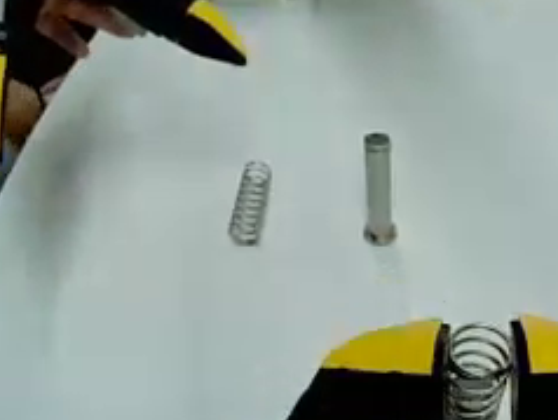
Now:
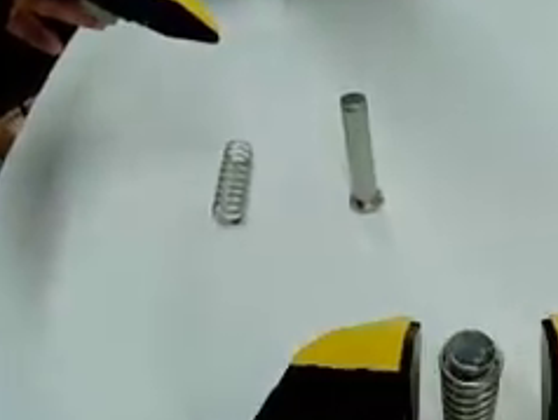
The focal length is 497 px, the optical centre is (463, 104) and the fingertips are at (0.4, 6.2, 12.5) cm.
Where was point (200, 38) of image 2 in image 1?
[228, 60]
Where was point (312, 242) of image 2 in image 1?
[325, 269]
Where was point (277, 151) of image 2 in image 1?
[295, 174]
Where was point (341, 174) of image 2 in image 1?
[357, 205]
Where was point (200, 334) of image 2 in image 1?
[210, 350]
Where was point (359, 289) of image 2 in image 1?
[369, 319]
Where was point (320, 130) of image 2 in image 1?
[339, 156]
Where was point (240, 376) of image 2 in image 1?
[248, 393]
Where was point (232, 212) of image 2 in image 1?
[247, 232]
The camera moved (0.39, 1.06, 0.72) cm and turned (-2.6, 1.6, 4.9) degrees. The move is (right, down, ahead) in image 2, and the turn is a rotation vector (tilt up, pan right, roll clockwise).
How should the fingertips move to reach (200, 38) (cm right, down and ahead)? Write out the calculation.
Same point in image 1: (228, 60)
Lens distortion: too large to triangulate
Estimated depth ≈ 25.5 cm
Right of the camera ≈ -15.1 cm
Down from the camera ≈ -3.8 cm
Offset = (right, down, depth) - fingertips = (-15.1, -3.8, 25.5) - (0.4, 6.2, 12.5) = (-15.5, -10.0, 13.0) cm
Between the fingers? no
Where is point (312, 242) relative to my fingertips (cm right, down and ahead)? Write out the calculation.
Same point in image 1: (325, 269)
Lens distortion: too large to triangulate
Estimated depth ≈ 20.9 cm
Right of the camera ≈ -6.7 cm
Down from the camera ≈ 6.2 cm
Offset = (right, down, depth) - fingertips = (-6.7, 6.2, 20.9) - (0.4, 6.2, 12.5) = (-7.1, 0.0, 8.4) cm
Between the fingers? no
